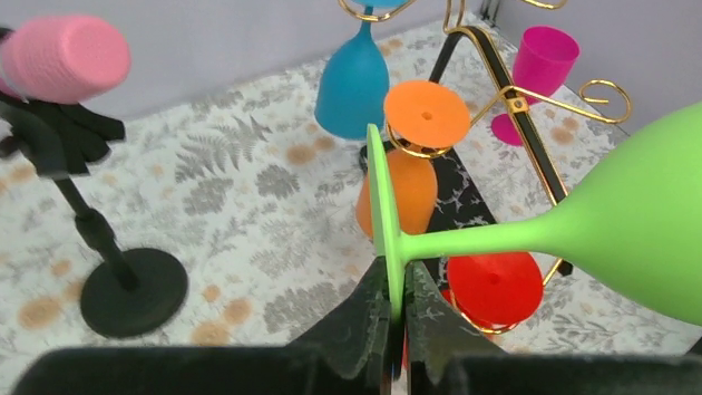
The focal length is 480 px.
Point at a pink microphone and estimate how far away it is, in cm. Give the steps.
Pixel: (60, 60)
Edges: (55, 17), (55, 102)
Size in pixels = 102 − 17 = 85 px
Physical size ≈ 4.5 cm
Depth = focal length × physical size / size in pixels = 480 × 4.5 / 85 = 25.4 cm
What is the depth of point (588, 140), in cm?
80.5
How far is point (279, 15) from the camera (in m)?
0.728
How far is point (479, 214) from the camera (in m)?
0.652
